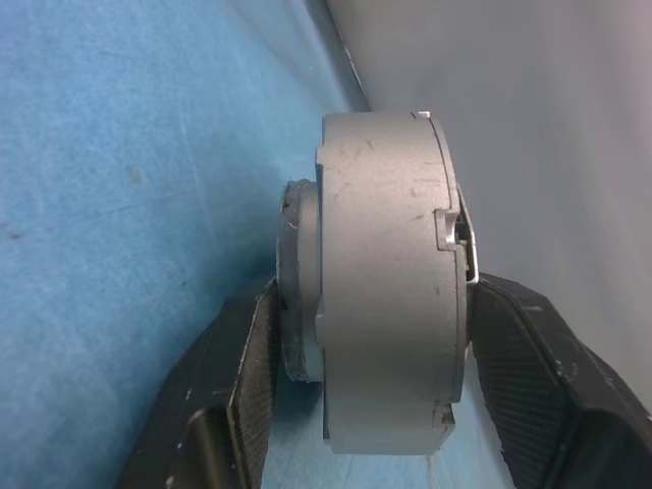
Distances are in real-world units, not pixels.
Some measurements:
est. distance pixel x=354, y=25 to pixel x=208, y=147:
0.41 m
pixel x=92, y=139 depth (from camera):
0.10 m
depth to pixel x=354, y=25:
0.48 m
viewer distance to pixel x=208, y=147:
0.15 m
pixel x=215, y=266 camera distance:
0.12 m
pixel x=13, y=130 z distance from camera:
0.08 m
